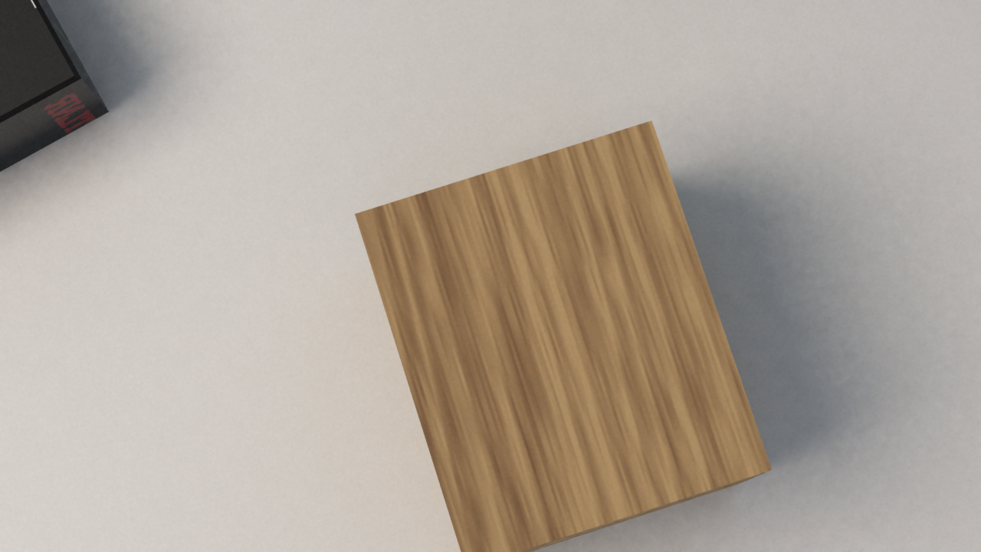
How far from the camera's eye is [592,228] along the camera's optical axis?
0.304m

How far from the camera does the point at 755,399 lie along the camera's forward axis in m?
0.345

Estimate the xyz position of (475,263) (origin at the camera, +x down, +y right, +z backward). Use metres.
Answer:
(-0.002, -0.002, -0.304)

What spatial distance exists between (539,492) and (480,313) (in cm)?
3.0

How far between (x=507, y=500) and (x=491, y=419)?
0.013 meters

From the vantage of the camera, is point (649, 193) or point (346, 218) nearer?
point (649, 193)

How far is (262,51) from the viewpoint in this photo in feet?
1.168

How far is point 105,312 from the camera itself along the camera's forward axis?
1.142 feet

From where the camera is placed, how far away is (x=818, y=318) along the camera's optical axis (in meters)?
0.347

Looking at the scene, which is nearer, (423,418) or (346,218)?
(423,418)

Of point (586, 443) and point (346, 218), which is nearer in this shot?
point (586, 443)

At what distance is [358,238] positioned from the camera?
35.0cm

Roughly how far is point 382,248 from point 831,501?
99 mm

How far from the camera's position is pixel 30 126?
1.110 feet

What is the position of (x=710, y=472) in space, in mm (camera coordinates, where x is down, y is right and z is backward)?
(31, 35, -298)

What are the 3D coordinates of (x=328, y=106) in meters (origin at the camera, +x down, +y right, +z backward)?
(-0.032, -0.031, -0.354)

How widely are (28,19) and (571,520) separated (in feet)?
0.429

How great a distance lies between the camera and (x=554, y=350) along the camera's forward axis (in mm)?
301

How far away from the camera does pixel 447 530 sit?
1.119 ft

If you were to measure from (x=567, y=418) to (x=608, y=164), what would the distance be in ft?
0.138
